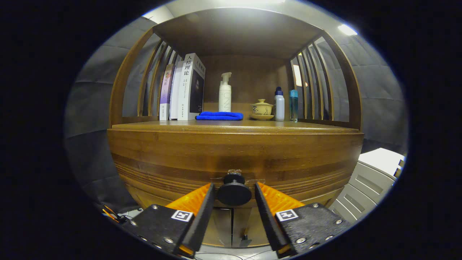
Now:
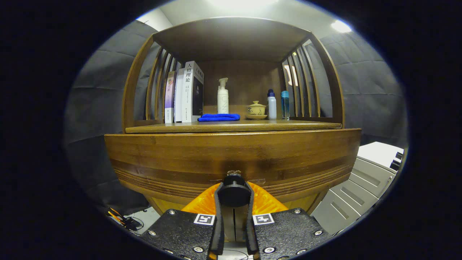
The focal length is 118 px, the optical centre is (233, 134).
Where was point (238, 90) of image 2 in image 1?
[242, 86]
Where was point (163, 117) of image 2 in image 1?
[158, 114]
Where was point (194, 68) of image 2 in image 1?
[194, 61]
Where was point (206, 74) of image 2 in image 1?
[208, 69]
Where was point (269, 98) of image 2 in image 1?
[277, 97]
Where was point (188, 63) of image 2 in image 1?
[188, 55]
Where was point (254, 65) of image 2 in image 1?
[260, 62]
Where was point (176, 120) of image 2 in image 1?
[171, 118]
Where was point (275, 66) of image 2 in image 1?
[283, 63]
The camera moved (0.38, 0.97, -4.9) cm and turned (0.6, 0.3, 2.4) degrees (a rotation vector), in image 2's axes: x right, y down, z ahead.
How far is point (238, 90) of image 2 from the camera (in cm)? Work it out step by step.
In image 1: (242, 86)
Lens distortion: too large to triangulate
Estimated depth ~ 52.3 cm
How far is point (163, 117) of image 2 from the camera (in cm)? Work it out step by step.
In image 1: (158, 114)
Lens distortion: too large to triangulate
Estimated depth ~ 38.3 cm
